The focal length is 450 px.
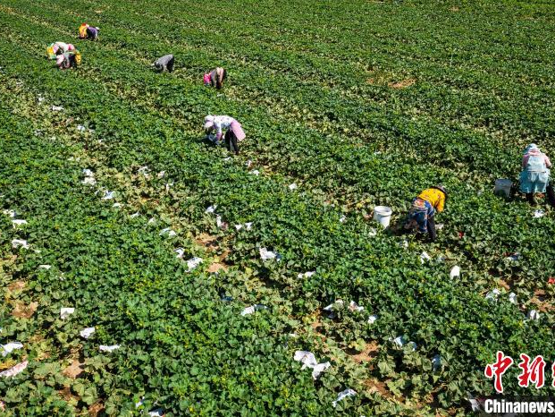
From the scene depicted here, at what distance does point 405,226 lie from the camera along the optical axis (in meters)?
9.08

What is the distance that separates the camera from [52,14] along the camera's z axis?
111ft

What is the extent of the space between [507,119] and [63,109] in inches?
589

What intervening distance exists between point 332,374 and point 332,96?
12487 millimetres

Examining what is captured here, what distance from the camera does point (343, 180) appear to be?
11252 millimetres

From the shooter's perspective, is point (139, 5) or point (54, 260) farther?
point (139, 5)

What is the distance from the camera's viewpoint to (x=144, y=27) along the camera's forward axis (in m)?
30.2

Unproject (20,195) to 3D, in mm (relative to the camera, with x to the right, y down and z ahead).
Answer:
(-5816, -293, 10347)

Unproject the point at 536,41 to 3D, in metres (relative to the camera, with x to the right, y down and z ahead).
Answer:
(14.37, -9.24, 24.82)

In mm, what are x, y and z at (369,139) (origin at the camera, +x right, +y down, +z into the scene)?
(2818, -2117, 13785)

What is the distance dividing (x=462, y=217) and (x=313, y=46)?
1809 centimetres

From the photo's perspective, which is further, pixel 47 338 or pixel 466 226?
pixel 466 226

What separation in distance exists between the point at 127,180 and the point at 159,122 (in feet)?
11.7

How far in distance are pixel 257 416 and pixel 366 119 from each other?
11156 millimetres

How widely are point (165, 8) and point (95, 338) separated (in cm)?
3610

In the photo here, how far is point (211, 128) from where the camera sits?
41.6ft

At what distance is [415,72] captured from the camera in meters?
19.9

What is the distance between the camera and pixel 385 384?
6.36m

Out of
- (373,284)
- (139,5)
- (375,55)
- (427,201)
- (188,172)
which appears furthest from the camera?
(139,5)

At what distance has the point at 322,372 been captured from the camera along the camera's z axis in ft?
20.4

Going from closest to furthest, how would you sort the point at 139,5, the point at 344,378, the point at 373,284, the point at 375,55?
the point at 344,378, the point at 373,284, the point at 375,55, the point at 139,5

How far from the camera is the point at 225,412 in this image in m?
5.37

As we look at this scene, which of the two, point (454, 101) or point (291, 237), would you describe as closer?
point (291, 237)
